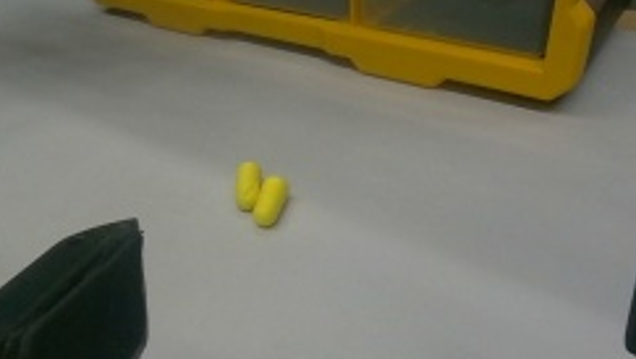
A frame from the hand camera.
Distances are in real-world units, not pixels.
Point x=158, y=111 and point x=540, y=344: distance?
24.9cm
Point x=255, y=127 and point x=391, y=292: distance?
14.3cm
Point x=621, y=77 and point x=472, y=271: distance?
19.0cm
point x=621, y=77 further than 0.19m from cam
Yes
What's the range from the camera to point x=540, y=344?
18.5cm
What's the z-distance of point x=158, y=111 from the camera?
34.2cm
